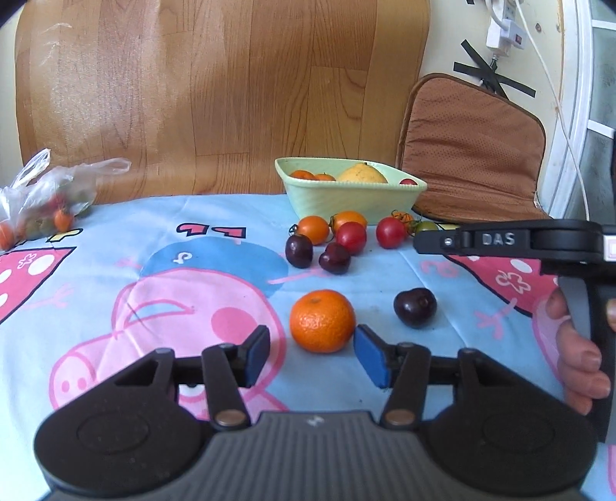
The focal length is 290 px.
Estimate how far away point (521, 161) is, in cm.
45.9
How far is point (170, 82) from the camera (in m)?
0.325
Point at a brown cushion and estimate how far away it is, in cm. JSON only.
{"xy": [477, 148], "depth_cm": 43.5}
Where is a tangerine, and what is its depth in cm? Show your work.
Pixel: (322, 320)
Edges: (289, 321), (355, 321)
Size in the image = 355 - 289 = 66 px
True size ≈ 3.5 cm
Distance from the camera = focal length × true size / size in the image = 290 × 3.5 / 66 = 15.4 cm
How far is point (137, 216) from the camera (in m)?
0.311
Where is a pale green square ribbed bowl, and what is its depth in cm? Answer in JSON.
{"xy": [323, 199], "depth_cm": 28.8}
